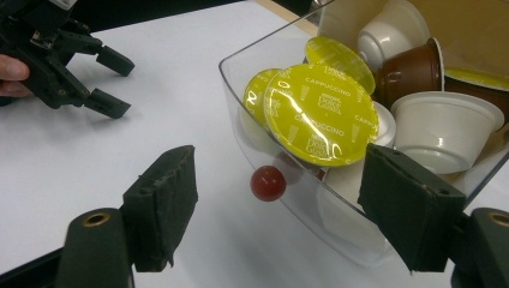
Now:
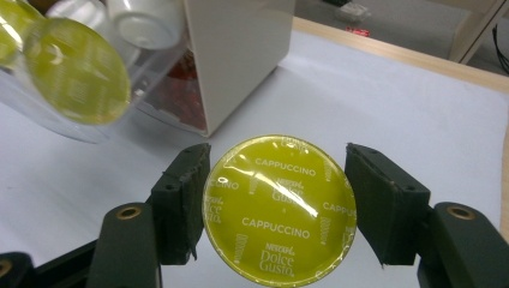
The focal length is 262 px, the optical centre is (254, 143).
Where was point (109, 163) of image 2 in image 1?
[269, 227]
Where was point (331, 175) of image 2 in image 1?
moved
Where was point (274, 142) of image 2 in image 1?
moved
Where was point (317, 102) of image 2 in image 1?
hidden
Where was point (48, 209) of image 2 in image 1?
[212, 262]
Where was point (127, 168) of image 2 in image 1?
[287, 240]
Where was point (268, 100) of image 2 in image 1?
hidden
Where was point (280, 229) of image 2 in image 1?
moved
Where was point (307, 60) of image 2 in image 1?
hidden
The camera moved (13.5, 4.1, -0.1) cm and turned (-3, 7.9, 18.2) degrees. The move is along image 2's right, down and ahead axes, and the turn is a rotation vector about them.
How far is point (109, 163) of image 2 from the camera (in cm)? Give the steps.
In image 1: (269, 227)
Lens distortion: small
Corrected for the turn = (269, 227) rotated by (3, -7.9, -18.2) degrees = (256, 209)
Parallax in x = 256 - 109 = 147 px
Pixels from centre = 256 - 254 = 2 px
Depth = (focal length * move right - pixels from centre * move ahead) / parallax = (262 * 13.5 - 2 * (-0.1)) / 147 = (3537 - (-0.2)) / 147 = 3537.2 / 147 = 24.1 cm
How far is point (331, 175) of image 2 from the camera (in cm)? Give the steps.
In image 1: it moved, so can't triangulate
Depth ~ 8.6 cm
